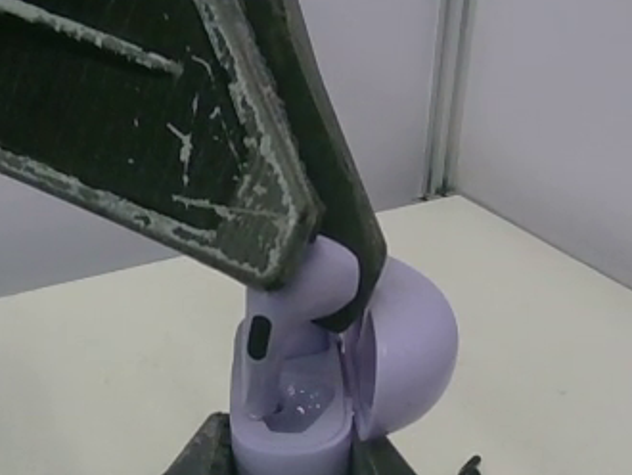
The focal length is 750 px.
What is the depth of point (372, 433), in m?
0.121
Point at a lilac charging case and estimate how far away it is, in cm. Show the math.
Position in the image: (313, 387)
Endpoints: (238, 470), (410, 267)
Apparent size = sqrt((410 - 238)^2 + (470 - 267)^2) = 266 px
Physical size ≈ 4.7 cm
Depth = focal length * physical size / apparent size = 750 * 4.7 / 266 = 13.3 cm
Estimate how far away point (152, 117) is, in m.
0.106
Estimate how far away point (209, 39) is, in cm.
10.3
